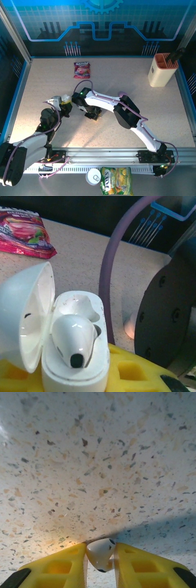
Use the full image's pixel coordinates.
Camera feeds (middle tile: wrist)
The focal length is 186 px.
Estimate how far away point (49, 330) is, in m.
0.06
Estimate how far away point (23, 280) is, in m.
0.06
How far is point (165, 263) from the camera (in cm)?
71.5
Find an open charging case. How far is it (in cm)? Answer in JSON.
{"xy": [75, 374], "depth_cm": 4.8}
